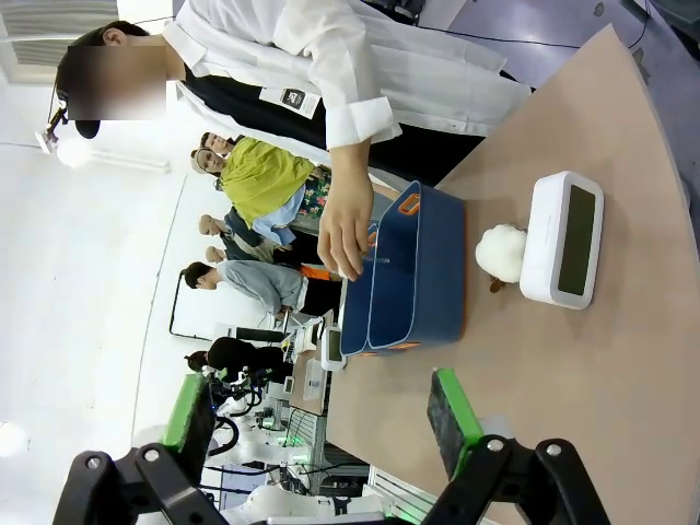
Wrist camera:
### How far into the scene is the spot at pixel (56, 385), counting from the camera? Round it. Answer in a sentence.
The depth is 351cm.

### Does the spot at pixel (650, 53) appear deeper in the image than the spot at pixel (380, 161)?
Yes

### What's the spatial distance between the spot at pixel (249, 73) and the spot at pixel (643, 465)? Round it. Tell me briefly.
Straight line: 76cm.

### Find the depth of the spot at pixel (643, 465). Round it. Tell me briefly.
Roughly 26cm from the viewpoint.

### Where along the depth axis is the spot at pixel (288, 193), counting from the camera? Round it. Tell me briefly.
222cm from the camera.

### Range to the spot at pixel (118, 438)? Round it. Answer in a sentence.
That's 366cm.

